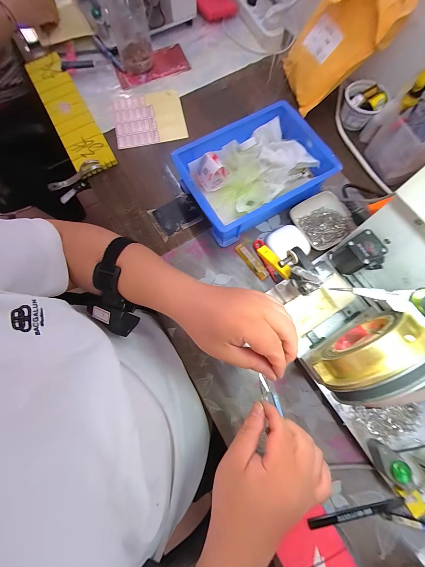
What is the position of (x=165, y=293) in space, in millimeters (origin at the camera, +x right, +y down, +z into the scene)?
(-53, 11, 264)

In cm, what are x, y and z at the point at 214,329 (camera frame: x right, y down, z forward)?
(0.2, 4.2, 21.5)

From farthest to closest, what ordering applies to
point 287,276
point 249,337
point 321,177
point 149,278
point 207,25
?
point 207,25
point 321,177
point 287,276
point 149,278
point 249,337

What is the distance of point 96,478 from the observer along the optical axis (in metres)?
0.21

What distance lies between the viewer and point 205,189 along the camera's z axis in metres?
0.44

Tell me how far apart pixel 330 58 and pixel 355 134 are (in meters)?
0.15

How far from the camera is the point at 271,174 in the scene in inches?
16.52

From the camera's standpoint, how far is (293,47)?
0.51 m

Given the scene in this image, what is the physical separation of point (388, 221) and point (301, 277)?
144mm

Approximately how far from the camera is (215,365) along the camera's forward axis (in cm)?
38.1

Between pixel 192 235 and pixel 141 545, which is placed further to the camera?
pixel 192 235

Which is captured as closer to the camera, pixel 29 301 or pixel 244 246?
pixel 29 301

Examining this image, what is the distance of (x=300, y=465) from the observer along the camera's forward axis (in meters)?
0.21

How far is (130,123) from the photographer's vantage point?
0.53 metres

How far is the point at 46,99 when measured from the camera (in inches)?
22.15

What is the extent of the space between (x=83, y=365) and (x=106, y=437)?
76mm

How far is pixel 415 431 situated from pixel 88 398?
0.44 m

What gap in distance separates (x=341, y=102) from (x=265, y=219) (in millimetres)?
322

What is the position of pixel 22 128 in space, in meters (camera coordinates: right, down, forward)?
(-0.522, -0.427, 0.644)

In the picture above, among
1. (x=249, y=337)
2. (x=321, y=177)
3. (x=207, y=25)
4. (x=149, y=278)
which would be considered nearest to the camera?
(x=249, y=337)

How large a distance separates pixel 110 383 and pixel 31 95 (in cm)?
93.2

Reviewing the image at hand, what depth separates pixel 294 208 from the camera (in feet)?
1.42

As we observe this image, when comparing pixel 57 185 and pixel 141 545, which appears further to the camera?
pixel 57 185
